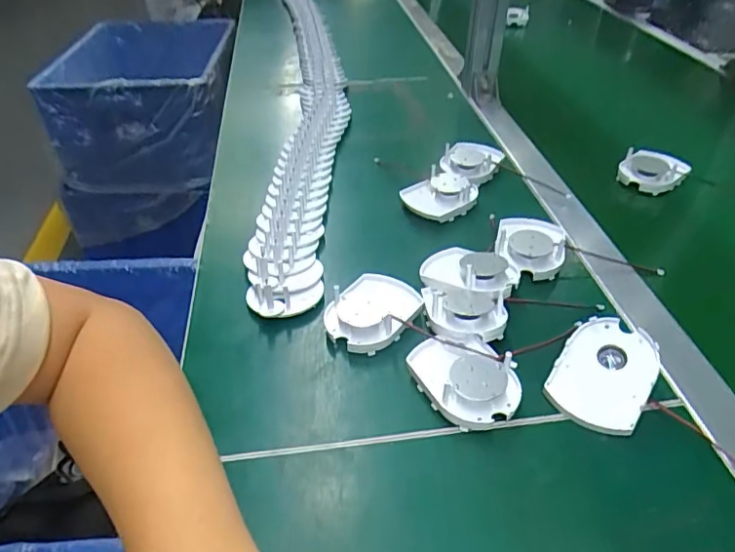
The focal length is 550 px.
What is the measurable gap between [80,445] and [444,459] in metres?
0.211

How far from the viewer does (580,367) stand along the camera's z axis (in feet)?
1.236

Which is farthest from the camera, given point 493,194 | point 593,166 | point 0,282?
point 593,166

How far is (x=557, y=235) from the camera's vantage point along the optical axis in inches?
19.49

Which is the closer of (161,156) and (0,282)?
(0,282)

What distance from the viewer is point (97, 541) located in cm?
47.2

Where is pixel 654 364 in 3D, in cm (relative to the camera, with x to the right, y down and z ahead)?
(19.3, 5.9, 36.7)

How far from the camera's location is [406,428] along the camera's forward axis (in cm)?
36.6

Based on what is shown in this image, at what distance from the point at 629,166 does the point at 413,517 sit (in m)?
0.468

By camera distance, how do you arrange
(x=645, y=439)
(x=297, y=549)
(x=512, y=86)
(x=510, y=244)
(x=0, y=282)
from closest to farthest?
(x=0, y=282), (x=297, y=549), (x=645, y=439), (x=510, y=244), (x=512, y=86)

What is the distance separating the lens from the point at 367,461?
347 millimetres

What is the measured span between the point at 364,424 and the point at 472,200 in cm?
28.1

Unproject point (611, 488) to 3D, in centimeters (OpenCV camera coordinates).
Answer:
(14.8, 12.8, 33.0)

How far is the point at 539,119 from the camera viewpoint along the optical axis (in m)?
1.367

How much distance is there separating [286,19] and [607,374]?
104.2 centimetres

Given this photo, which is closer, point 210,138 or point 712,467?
point 712,467

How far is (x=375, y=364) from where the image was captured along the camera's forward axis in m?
0.415

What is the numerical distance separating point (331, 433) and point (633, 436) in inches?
7.66

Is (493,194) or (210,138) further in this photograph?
(210,138)

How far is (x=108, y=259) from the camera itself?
75.2 centimetres

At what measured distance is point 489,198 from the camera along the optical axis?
0.570 m

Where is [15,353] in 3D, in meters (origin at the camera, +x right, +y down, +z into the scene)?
(-0.177, 0.039, 0.274)

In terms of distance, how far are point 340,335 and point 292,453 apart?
101mm
